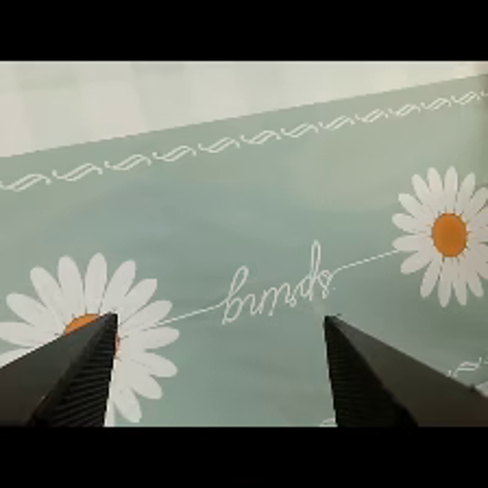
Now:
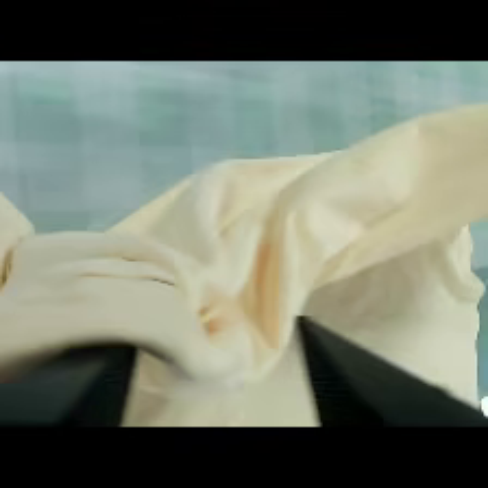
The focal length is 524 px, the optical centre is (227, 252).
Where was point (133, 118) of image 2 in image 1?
out of view
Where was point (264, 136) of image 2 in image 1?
out of view
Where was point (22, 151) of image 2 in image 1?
out of view
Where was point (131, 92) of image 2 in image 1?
out of view
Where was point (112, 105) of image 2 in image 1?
out of view
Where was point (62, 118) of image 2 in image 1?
out of view
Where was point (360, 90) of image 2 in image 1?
out of view
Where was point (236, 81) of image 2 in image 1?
out of view
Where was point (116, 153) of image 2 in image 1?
out of view
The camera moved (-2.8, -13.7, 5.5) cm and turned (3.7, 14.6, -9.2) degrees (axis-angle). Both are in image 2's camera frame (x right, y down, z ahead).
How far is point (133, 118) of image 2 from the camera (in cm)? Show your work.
In image 1: out of view, so can't triangulate
Depth ≈ 33.9 cm
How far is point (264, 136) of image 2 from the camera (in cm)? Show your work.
In image 1: out of view, so can't triangulate
Depth ≈ 39.7 cm
